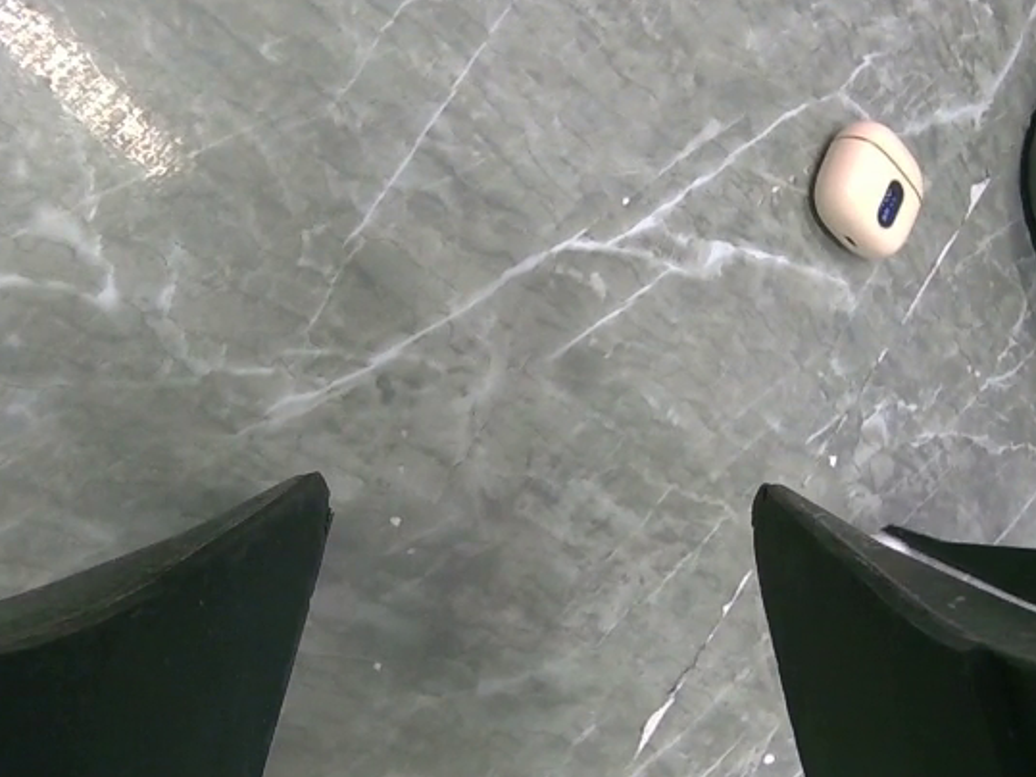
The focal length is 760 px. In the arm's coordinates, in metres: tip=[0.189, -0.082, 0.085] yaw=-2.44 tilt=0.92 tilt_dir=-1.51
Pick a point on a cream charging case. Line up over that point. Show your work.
Cream charging case: pixel (867, 187)
Spot straight below the gripper: (375, 430)
Gap right in the image ≈ 0.189 m
Gap up in the image ≈ 0.076 m
Image right, in the arm's axes = (cos(yaw), sin(yaw)) = (cos(-2.44), sin(-2.44)) = (-0.764, -0.645)
Image up, in the arm's axes = (-sin(yaw), cos(yaw)) = (0.645, -0.764)
Move = gap right × image right + gap up × image up = 0.189 × (-0.764, -0.645) + 0.076 × (0.645, -0.764) = (-0.095, -0.180) m
Target = tip + move = (0.189, -0.082) + (-0.095, -0.180) = (0.094, -0.262) m
Length of the move = √((-0.095)² + (-0.180)²) = 0.204 m
Lined up before moving (within 0.02 m)? 0.204 ≥ 0.02, so no
